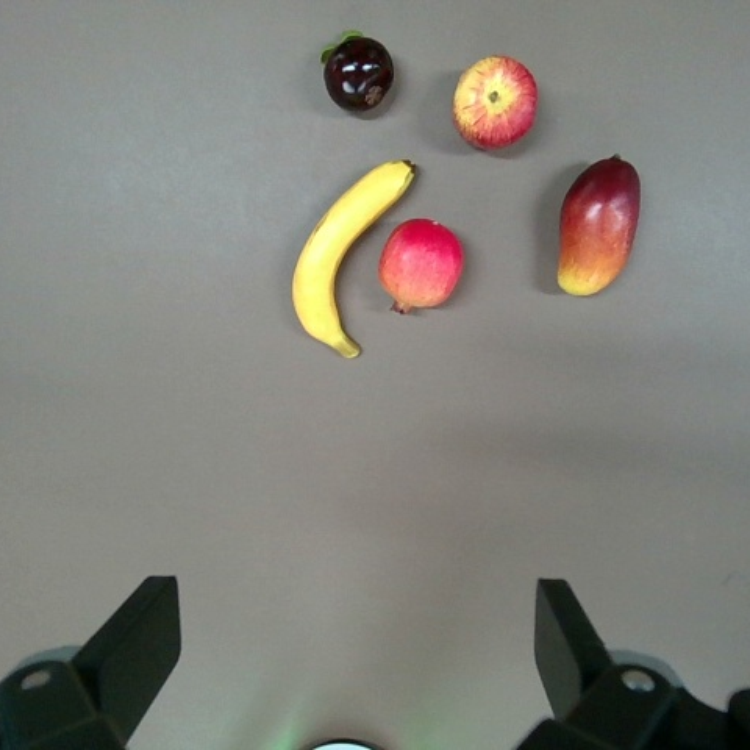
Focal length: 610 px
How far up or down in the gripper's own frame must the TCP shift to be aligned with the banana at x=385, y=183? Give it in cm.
20.6 cm up
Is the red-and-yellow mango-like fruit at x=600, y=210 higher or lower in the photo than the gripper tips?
Higher
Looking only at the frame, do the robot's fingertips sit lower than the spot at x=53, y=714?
No
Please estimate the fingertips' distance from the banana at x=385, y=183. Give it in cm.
Approximately 44.9 cm
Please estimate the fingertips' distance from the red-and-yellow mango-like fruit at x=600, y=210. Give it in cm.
Approximately 45.0 cm
